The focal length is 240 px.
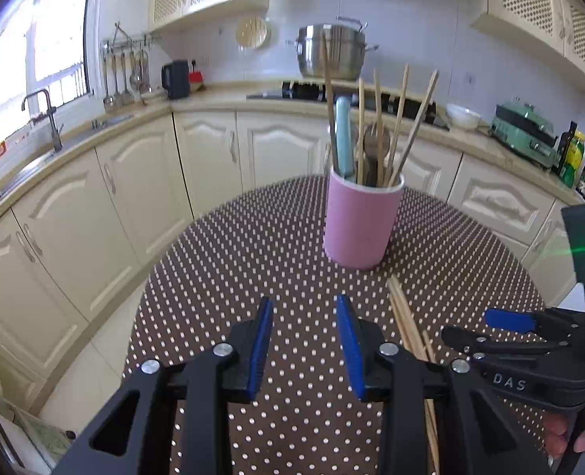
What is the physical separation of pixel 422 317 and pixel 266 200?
0.29 metres

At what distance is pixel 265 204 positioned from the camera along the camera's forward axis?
1.286 ft

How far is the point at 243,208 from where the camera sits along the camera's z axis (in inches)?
15.13

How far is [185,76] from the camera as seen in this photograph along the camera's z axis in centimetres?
105.2

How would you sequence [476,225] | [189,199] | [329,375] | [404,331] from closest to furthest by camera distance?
[329,375] < [404,331] < [476,225] < [189,199]

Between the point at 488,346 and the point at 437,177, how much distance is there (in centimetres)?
68.6

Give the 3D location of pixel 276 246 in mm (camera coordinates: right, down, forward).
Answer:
(-21, 12, 316)

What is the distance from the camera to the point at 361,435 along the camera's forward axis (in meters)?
0.14

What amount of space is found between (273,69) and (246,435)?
5.097 feet

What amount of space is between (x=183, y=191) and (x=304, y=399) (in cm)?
128.6

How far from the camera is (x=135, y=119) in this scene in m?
0.80

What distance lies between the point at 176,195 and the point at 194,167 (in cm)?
19.4

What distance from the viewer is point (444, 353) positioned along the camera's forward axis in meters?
0.19

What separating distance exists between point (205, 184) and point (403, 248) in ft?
3.54

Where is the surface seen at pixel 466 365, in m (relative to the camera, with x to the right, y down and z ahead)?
(0.059, 0.044, 0.060)

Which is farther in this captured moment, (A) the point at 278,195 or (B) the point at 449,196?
(B) the point at 449,196

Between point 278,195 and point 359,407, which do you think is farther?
point 278,195

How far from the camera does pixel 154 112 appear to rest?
878mm

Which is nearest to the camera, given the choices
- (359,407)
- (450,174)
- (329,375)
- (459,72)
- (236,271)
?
(359,407)

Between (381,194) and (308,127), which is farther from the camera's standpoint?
(308,127)

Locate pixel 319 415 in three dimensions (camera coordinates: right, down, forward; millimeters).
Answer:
(20, 145, 160)

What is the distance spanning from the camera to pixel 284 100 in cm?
76.9

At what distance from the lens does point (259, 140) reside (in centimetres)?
88.1
